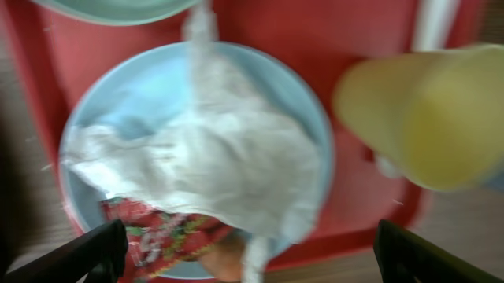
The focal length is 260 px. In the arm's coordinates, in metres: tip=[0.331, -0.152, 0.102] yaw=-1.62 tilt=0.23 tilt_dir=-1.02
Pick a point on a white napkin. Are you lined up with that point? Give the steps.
White napkin: pixel (226, 165)
Where the gripper would land: (228, 156)
Gap right in the image ≈ -0.001 m
Gap up in the image ≈ -0.006 m
Image right, in the arm's axes = (cos(yaw), sin(yaw)) = (cos(-1.62), sin(-1.62)) = (-0.049, -0.999)
Image up, in the arm's axes = (-sin(yaw), cos(yaw)) = (0.999, -0.049)
Move = gap right · image right + gap up · image up = -0.001 · (-0.049, -0.999) + (-0.006) · (0.999, -0.049) = (-0.006, 0.001) m
Goal = tip + move = (0.331, -0.152) + (-0.006, 0.001) = (0.325, -0.151) m
Length of the move = √((-0.006)² + 0.001²) = 0.006 m
Lined up (within 0.02 m)? 0.006 < 0.02, so yes
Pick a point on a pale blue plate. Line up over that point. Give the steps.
Pale blue plate: pixel (137, 97)
Where the gripper would land: (228, 156)
Gap right in the image ≈ -0.055 m
Gap up in the image ≈ 0.036 m
Image right, in the arm's axes = (cos(yaw), sin(yaw)) = (cos(-1.62), sin(-1.62)) = (-0.049, -0.999)
Image up, in the arm's axes = (-sin(yaw), cos(yaw)) = (0.999, -0.049)
Move = gap right · image right + gap up · image up = -0.055 · (-0.049, -0.999) + 0.036 · (0.999, -0.049) = (0.039, 0.053) m
Goal = tip + move = (0.331, -0.152) + (0.039, 0.053) = (0.370, -0.099) m
Length of the move = √(0.039² + 0.053²) = 0.066 m
Lined up before the move (within 0.02 m)? 0.066 ≥ 0.02, so no
